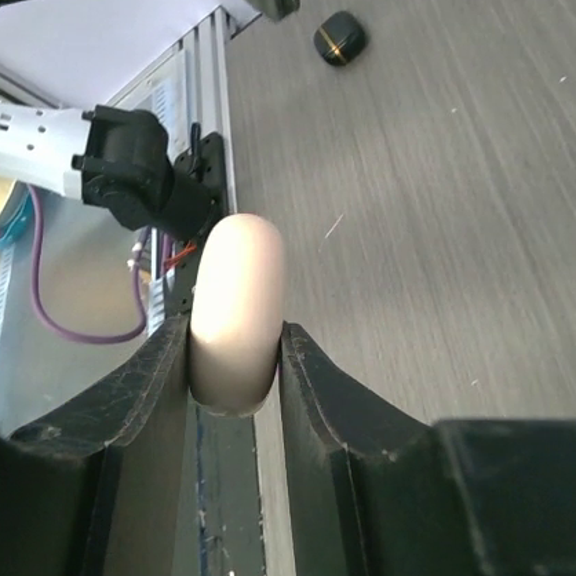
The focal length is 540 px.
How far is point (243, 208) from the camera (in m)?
0.527
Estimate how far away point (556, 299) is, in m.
0.311
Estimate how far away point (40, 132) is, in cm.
43.2
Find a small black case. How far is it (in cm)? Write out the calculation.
Position in the image: (341, 39)
Edge pixels: (322, 57), (359, 20)
Size in pixels = √((359 - 322)² + (57 - 20)²) = 52 px
True size ≈ 4.5 cm
Depth = focal length · true size / size in pixels = 540 · 4.5 / 52 = 46.7 cm
